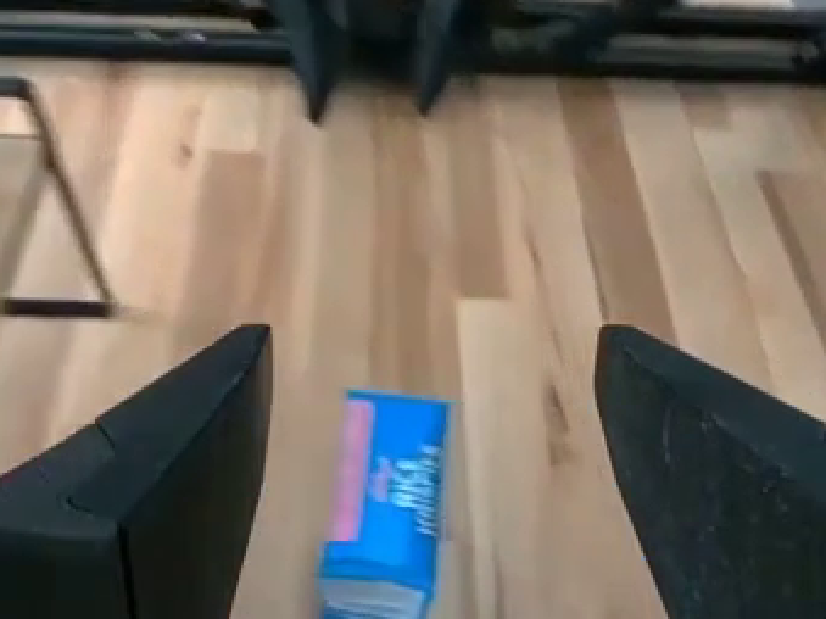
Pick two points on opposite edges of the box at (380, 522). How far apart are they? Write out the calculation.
Actual size: about 3.9 cm
Opposite edges: (332, 516), (441, 530)
Size in the image = sqrt((441 - 332)^2 + (530 - 516)^2) = 110 px
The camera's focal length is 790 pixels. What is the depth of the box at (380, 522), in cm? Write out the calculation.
Distance = focal length * actual size / size in the image = 790 * 3.9 / 110 = 28.0 cm
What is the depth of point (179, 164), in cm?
54.2
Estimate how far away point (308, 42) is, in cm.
39.8
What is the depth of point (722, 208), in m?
0.542
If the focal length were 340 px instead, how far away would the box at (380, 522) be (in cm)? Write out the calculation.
Distance = focal length * actual size / size in the image = 340 * 3.9 / 110 = 12.1 cm
